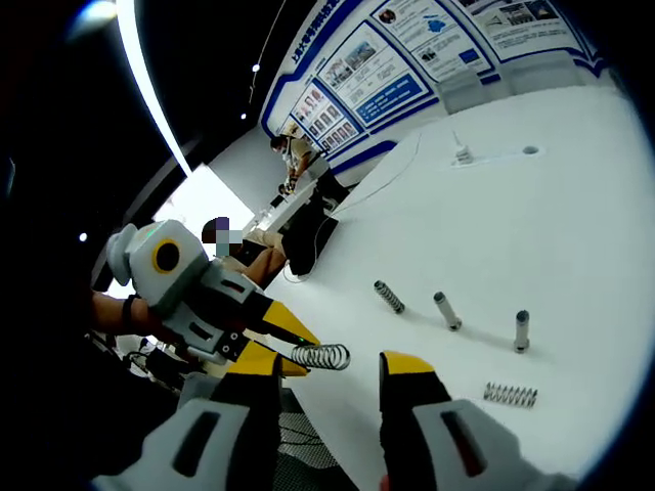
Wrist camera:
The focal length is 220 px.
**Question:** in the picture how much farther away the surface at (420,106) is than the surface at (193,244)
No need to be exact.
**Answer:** About 1616 mm.

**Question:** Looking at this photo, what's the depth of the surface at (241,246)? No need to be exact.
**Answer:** About 1206 mm.

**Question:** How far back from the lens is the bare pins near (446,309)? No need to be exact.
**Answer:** About 178 mm.

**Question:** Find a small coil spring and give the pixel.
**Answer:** (320,357)

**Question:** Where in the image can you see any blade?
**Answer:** I don't see any blade in this image.

